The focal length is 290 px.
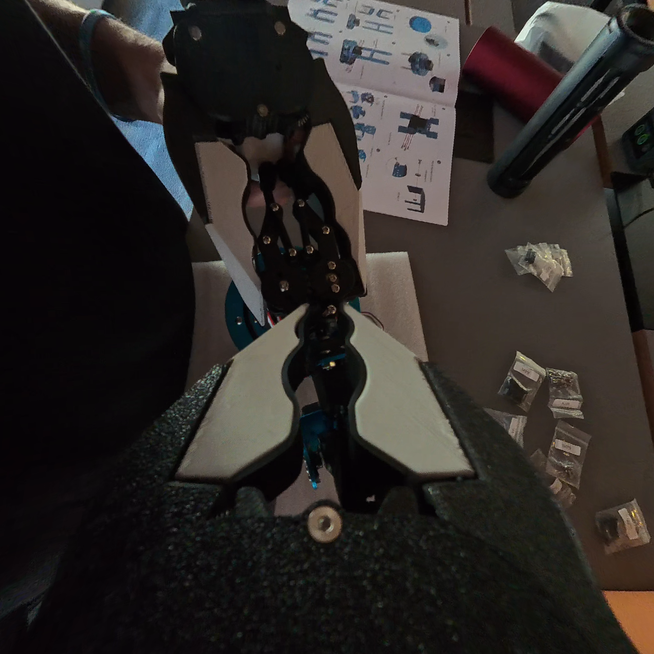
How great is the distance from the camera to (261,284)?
16.5 centimetres

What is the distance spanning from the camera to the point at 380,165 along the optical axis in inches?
16.60

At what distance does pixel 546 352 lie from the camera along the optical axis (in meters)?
0.363

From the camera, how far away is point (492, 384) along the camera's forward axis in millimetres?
345

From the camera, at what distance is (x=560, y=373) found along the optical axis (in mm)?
354

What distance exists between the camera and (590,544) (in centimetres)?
30.4

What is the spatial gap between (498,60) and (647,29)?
0.205 m

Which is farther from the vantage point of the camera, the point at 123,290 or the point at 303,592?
the point at 123,290

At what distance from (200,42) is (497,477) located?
8.64 inches

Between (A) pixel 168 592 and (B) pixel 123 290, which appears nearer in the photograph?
(A) pixel 168 592

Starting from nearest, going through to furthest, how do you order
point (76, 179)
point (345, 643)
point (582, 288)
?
point (345, 643) < point (76, 179) < point (582, 288)

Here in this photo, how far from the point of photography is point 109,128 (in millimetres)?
208

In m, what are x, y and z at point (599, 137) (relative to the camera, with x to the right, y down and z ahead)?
(0.441, -0.305, 0.484)

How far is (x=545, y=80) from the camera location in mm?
425

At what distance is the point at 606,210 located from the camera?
0.438 meters

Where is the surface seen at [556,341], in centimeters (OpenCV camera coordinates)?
(29.0, 2.0, 36.9)

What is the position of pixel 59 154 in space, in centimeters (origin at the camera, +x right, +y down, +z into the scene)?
(-14.8, -9.5, 16.8)

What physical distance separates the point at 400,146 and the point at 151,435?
483 millimetres

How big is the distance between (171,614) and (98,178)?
0.241 metres

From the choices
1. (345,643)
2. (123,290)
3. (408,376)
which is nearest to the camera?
(345,643)

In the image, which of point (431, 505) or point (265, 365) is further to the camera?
point (265, 365)

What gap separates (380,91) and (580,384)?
49.4 centimetres

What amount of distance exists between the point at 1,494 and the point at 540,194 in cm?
62.7
